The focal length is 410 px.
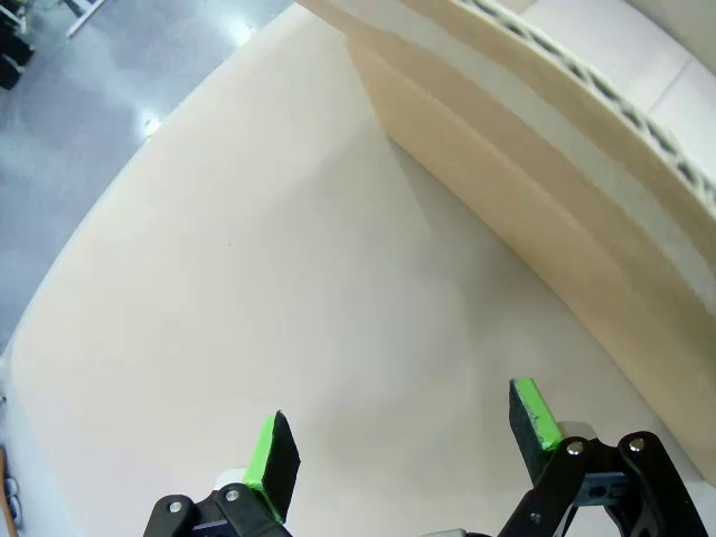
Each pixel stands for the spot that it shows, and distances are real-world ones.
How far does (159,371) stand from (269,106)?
226mm

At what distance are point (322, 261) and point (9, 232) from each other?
2451 mm

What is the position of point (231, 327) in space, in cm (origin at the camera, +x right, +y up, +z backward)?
(-8.9, -3.8, -27.8)

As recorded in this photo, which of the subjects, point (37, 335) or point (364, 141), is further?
point (37, 335)

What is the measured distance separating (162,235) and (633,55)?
408mm

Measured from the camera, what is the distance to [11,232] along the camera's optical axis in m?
1.70

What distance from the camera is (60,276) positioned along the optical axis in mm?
333

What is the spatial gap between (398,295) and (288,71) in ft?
0.66

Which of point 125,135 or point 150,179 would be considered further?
point 125,135

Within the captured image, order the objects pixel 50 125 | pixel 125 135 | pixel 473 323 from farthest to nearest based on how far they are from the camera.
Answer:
1. pixel 50 125
2. pixel 125 135
3. pixel 473 323

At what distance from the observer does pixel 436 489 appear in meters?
0.23

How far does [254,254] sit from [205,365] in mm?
90

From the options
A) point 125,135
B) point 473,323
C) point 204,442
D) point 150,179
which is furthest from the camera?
point 125,135

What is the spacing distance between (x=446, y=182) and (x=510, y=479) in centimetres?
19.2

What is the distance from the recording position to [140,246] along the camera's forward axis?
30.8 cm

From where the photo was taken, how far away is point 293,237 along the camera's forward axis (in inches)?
10.82

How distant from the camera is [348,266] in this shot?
263mm

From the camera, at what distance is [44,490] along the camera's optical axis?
0.31 m

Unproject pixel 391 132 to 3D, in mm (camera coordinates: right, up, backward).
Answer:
(23, 93, -255)

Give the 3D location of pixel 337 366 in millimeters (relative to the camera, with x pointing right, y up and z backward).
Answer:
(-12, -60, -256)

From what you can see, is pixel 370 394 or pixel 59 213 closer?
pixel 370 394

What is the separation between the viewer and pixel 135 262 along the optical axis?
0.31m

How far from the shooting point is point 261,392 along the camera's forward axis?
0.27 m
